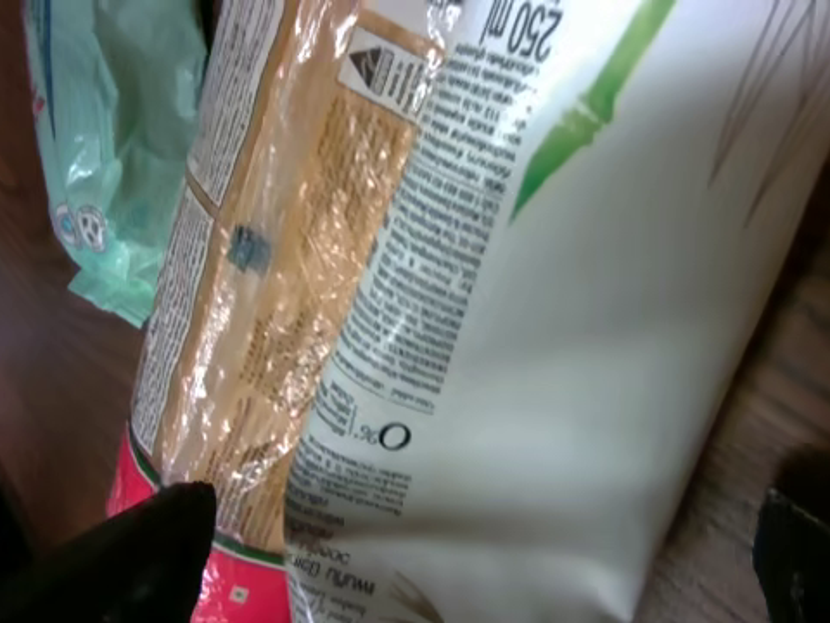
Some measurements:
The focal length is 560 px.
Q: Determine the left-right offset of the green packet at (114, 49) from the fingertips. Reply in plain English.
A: For the green packet at (114, 49): 11.1cm to the left.
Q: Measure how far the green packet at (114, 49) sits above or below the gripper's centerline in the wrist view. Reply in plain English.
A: The green packet at (114, 49) is 7.3cm up.
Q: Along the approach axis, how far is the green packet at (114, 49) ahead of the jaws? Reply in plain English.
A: It's 11.2cm.
